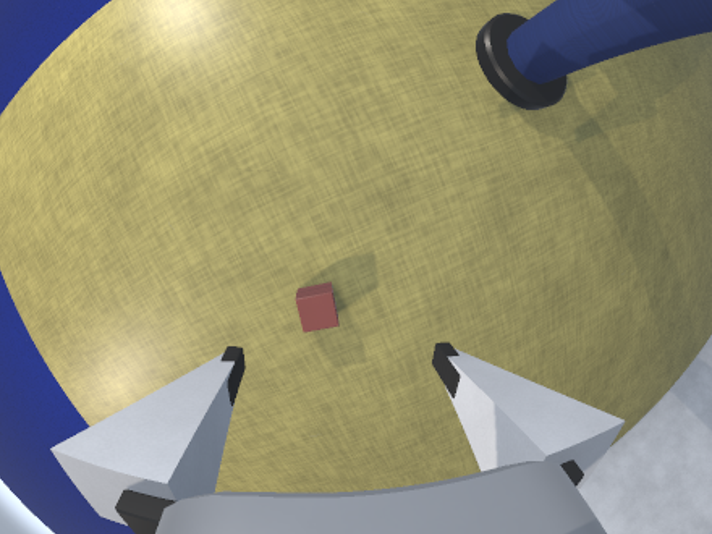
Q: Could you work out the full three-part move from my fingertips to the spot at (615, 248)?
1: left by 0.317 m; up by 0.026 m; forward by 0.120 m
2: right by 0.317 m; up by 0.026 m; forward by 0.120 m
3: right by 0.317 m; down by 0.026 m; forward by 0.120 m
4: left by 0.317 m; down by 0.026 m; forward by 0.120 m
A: 2
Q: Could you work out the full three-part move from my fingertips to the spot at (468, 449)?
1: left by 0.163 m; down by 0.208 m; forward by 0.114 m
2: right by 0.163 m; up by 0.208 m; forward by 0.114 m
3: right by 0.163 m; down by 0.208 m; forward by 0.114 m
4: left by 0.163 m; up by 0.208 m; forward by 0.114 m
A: 3
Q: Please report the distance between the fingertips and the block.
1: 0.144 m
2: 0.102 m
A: 2
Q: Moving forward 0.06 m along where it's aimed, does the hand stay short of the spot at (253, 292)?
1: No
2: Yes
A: 2
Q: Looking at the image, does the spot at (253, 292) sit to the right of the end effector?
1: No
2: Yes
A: 1
